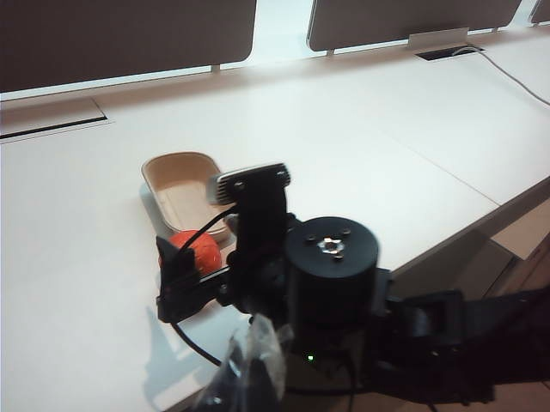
depth reading for the spot at (x=142, y=153) = 69.5 cm
greater camera distance (the spot at (x=394, y=95), the spot at (x=335, y=352)) = the spot at (x=394, y=95)
the spot at (x=157, y=288) z-depth = 48.6 cm
larger camera distance the spot at (x=121, y=27) or the spot at (x=440, y=130) = the spot at (x=440, y=130)
viewer distance to the spot at (x=25, y=20) = 67.7 cm
Euclidean distance the spot at (x=335, y=352) to the spot at (x=25, y=20) = 76.6 cm
3D distance between the spot at (x=440, y=130) and the spot at (x=157, y=288) = 74.5 cm
the spot at (x=142, y=153) ↔ the spot at (x=121, y=27) distance = 28.7 cm
